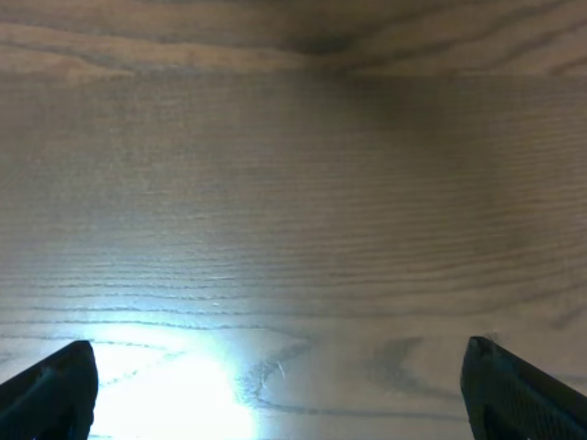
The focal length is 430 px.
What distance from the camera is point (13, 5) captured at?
25.7 centimetres

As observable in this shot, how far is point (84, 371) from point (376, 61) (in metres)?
0.26

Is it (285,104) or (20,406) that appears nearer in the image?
(20,406)

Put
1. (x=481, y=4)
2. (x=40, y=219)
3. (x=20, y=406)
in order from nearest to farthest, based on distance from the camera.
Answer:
(x=20, y=406) < (x=40, y=219) < (x=481, y=4)

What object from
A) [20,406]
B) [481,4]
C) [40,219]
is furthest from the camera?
[481,4]

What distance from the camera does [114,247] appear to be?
0.27 m

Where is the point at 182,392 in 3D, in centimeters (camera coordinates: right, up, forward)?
(-7.5, -11.6, 28.5)

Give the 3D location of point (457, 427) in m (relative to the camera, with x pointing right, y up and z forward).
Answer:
(0.117, -0.148, 0.310)

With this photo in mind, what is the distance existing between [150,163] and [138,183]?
0.01 m

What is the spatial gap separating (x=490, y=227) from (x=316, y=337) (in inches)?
5.65

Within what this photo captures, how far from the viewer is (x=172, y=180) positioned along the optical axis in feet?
0.91

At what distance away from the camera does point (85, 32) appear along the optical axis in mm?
263

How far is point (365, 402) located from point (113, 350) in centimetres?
17.4

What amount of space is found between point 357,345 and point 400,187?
0.367ft

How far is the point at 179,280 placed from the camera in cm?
28.0

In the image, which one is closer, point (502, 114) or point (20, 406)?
point (20, 406)

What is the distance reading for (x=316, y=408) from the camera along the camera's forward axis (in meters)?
0.30

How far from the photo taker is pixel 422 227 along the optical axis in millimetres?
298

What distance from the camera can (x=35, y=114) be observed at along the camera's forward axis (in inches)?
10.34

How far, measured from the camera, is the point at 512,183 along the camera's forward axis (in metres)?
0.30

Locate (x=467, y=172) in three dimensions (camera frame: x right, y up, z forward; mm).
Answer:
(119, 32, 300)

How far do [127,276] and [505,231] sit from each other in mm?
259
